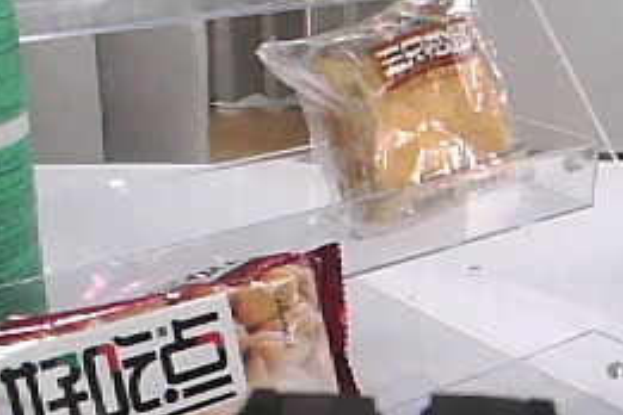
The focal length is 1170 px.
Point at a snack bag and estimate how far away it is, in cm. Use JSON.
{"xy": [404, 96], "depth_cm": 48.5}
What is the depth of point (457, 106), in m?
0.498
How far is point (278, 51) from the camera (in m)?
0.512
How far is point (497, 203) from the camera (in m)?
0.504
